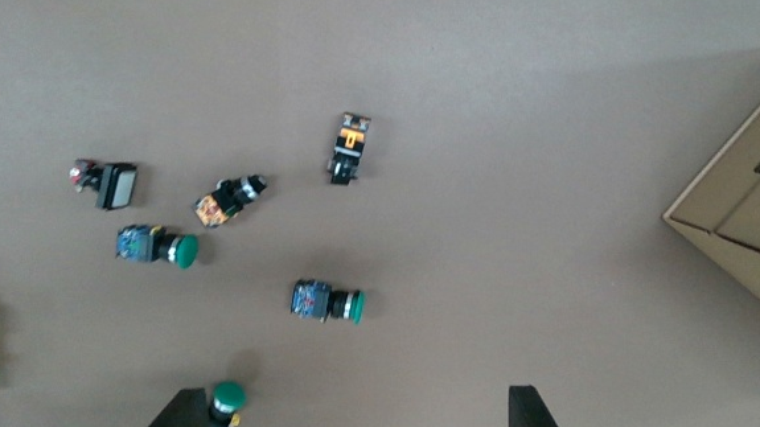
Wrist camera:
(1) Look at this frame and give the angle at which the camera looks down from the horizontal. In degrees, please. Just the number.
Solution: 79
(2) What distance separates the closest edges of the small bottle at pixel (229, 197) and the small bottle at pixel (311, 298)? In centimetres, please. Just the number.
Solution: 9.9
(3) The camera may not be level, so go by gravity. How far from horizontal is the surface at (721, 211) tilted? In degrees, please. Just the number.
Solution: 89
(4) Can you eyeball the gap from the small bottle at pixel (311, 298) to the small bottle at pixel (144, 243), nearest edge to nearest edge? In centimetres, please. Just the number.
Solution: 11.4
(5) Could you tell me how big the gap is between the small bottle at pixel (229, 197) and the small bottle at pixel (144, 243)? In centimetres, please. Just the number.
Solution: 2.4
